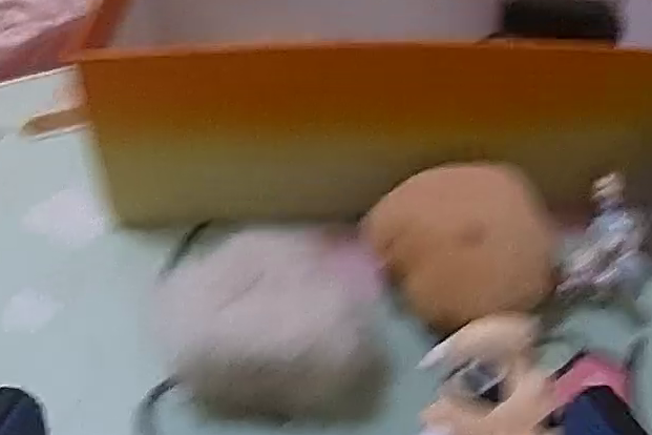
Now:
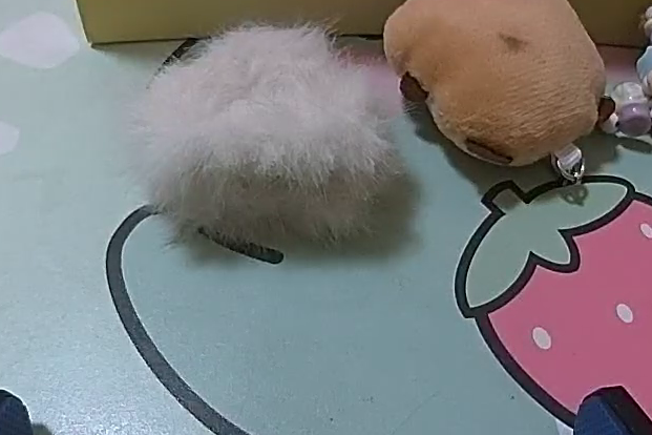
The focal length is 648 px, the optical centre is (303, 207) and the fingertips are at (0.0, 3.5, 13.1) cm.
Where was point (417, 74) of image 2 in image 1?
[392, 265]
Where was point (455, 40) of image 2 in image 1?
[423, 238]
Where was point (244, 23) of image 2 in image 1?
[246, 223]
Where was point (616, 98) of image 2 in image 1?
[569, 266]
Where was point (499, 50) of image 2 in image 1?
[460, 245]
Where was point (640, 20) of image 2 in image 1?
[592, 190]
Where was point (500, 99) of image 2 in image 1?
[461, 285]
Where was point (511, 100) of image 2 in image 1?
[471, 285]
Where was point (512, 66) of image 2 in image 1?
[472, 258]
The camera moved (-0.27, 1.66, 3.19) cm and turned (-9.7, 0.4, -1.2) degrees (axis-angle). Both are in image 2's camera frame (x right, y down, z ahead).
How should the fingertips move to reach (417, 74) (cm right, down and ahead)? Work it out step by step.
In image 1: (392, 265)
Lens distortion: small
Without the rotation = (392, 265) rotated by (9.7, -0.4, 1.2) degrees = (387, 157)
Parallax in y = 157 - 74 = 83 px
Pixels from centre = 157 - 207 = -50 px
Depth = (focal length * move down - pixels from centre * move ahead) / parallax = (648 * 1.66 - (-50) * 3.19) / 83 = (1075.68 - (-159.5)) / 83 = 1235.18 / 83 = 14.9 cm
Right of the camera = (x - centre x) * depth / focal length = (417 - 303) * 14.9 / 648 = 2.6 cm
Down from the camera = (y - centre y) * depth / focal length = (74 - 207) * 14.9 / 648 = -3.1 cm
Offset = (right, down, depth) - fingertips = (2.6, -3.1, 14.9) - (0.0, 3.5, 13.1) = (2.6, -6.6, 1.8) cm
Between the fingers? no
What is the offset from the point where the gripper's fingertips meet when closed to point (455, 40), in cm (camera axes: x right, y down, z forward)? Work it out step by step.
In image 1: (423, 238)
Lens distortion: too large to triangulate
Estimated depth ≈ 13.8 cm
Right of the camera ≈ 3.4 cm
Down from the camera ≈ -3.7 cm
Offset = (right, down, depth) - fingertips = (3.4, -3.7, 13.8) - (0.0, 3.5, 13.1) = (3.4, -7.2, 0.7) cm
Between the fingers? no
